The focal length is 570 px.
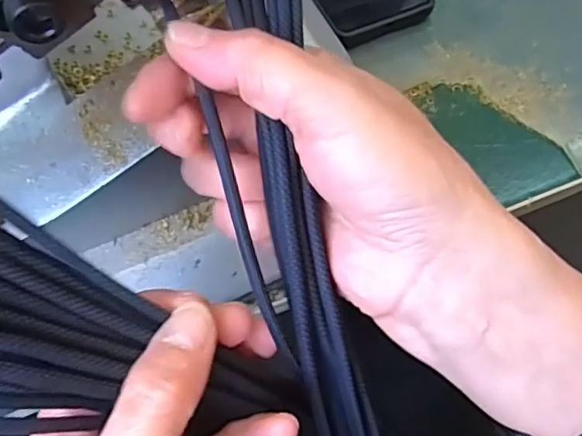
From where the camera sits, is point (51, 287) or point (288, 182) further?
point (288, 182)

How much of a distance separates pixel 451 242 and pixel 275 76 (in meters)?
0.068

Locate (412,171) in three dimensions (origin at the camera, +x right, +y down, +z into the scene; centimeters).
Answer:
(3.3, -1.3, 15.4)

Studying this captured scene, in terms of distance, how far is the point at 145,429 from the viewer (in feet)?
0.490

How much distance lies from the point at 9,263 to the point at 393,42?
299mm

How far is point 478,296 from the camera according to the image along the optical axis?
16.9cm

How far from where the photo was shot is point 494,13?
0.394m

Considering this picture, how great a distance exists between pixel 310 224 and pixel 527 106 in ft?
0.799

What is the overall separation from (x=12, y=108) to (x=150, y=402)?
167 mm

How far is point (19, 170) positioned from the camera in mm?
246

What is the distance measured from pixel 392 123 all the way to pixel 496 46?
0.884 feet

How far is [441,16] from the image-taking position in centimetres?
38.5

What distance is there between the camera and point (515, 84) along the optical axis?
1.200 feet

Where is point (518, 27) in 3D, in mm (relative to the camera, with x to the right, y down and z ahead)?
(159, -133, 390)

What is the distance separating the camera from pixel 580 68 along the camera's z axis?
1.221 feet

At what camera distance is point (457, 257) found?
164mm

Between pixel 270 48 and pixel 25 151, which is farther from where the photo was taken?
pixel 25 151

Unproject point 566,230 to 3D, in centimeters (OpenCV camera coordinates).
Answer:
(59.2, 2.5, 123.0)

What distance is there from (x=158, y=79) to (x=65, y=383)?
0.292 ft

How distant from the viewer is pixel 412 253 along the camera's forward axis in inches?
6.54

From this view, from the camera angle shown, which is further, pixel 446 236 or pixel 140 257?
pixel 140 257

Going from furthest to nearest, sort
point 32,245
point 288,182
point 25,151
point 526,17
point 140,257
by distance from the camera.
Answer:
point 526,17 → point 140,257 → point 25,151 → point 288,182 → point 32,245

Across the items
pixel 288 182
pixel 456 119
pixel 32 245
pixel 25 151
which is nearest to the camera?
pixel 32 245
